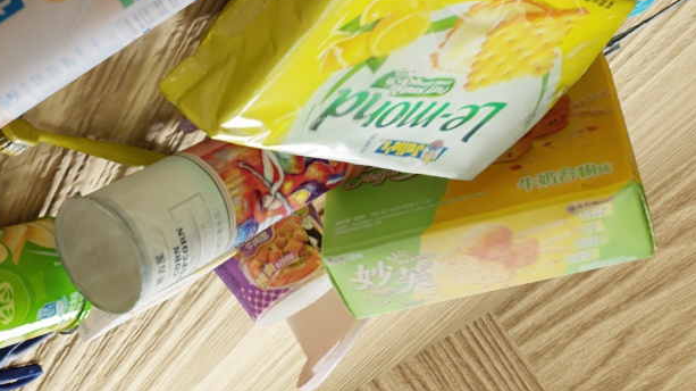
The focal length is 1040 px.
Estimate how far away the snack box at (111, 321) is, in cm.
80.0
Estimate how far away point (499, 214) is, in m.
0.692
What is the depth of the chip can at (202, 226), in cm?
64.4
